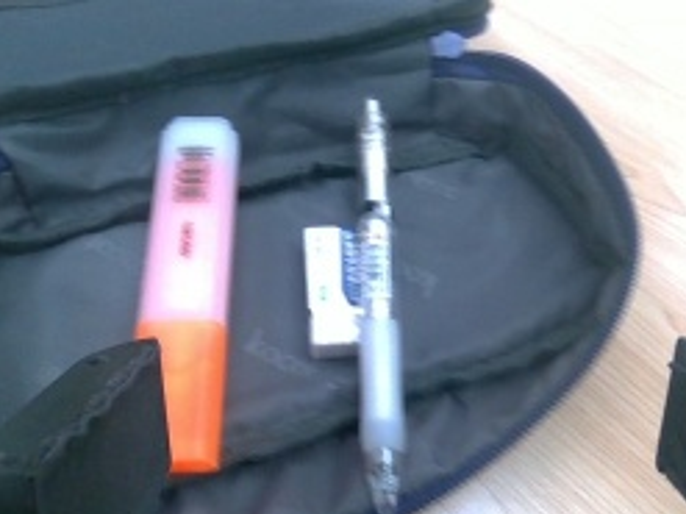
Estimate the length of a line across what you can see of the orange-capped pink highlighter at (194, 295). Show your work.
Actual span ≈ 2.4 cm
Endpoints: (142, 292), (228, 297)
Span in the image = √((228 - 142)² + (297 - 292)²) = 86 px
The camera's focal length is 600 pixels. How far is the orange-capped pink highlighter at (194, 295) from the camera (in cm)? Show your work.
Distance = focal length × actual span / span in the image = 600 × 2.4 / 86 = 16.7 cm
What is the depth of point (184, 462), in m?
0.150
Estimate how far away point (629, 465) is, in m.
0.189
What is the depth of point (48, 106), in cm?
19.2
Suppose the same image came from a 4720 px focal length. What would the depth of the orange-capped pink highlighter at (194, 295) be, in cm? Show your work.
Distance = focal length × actual span / span in the image = 4720 × 2.4 / 86 = 131.7 cm
